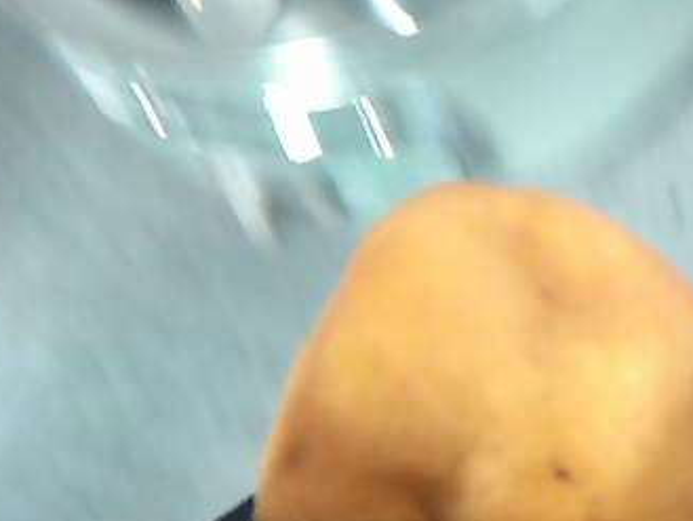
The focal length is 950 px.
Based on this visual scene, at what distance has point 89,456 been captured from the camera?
1.280 ft

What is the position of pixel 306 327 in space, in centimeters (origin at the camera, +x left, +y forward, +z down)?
(1.5, 36.7, 2.6)

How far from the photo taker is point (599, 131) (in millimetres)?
330

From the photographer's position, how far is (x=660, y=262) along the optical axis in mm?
107

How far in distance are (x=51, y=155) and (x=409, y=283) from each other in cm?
34.6

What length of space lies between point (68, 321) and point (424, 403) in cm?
33.6

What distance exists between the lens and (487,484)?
8.4 cm

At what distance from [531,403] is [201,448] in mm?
303

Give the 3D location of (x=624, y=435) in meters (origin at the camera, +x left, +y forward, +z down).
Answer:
(-0.026, 0.087, 0.017)

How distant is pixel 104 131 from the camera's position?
0.410 meters

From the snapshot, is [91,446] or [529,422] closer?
[529,422]

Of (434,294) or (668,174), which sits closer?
(434,294)

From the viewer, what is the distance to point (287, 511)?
0.095 metres

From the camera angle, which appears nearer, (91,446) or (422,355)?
(422,355)

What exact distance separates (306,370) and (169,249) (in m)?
0.299

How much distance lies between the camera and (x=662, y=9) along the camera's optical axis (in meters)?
0.315

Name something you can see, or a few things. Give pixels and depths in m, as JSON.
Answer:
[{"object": "orange-brown potato", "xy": [496, 484], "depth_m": 0.084}]

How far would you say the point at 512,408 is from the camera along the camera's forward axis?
87 millimetres
